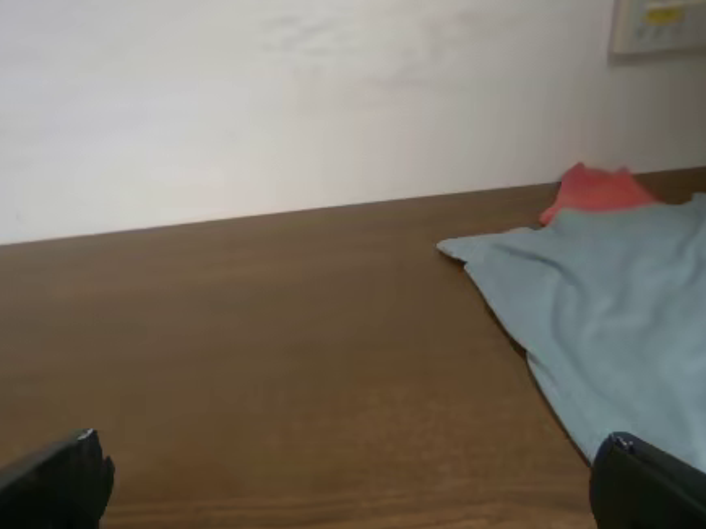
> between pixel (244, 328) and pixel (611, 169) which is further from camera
pixel (611, 169)
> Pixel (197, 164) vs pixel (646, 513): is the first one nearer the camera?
no
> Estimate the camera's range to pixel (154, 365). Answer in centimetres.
about 39.6 cm
